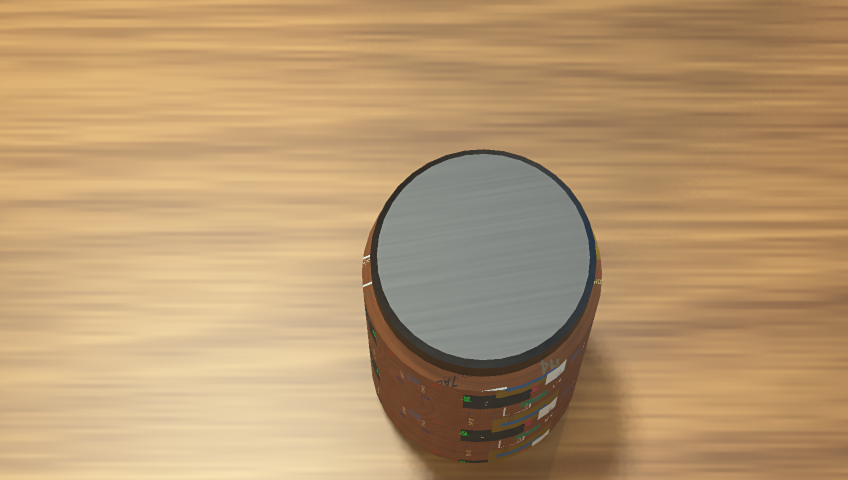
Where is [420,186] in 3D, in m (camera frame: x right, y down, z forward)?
(-0.001, -0.015, 0.714)

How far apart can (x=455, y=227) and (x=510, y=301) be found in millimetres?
26

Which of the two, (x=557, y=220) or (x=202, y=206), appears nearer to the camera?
(x=557, y=220)

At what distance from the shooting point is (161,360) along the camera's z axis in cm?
84.9

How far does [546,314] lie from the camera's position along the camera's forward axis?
704 millimetres

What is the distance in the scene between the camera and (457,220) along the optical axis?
0.711 meters

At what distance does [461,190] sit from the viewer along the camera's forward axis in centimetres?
71.3

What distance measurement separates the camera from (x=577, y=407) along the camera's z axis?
33.26 inches

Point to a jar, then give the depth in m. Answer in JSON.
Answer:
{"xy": [479, 303], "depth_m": 0.705}

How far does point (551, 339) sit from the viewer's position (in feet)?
2.306

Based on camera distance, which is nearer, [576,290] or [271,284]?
[576,290]

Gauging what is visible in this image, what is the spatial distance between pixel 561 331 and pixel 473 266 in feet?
0.100

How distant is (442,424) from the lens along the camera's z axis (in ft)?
2.553

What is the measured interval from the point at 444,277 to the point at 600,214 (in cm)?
16.5

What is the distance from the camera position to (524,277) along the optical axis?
0.707 metres

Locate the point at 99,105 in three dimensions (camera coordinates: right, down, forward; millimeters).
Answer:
(-112, -46, 872)

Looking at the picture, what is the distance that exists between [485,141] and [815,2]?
12.5cm

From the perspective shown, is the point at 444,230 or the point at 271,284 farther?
the point at 271,284
